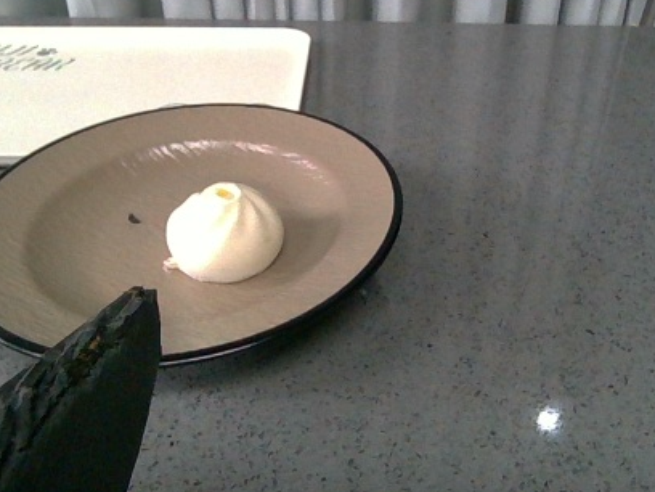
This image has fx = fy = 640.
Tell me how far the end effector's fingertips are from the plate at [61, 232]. That's about 288 millimetres.
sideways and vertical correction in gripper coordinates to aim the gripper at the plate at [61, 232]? It's 164 millimetres to the left and 131 millimetres down in the gripper's frame.
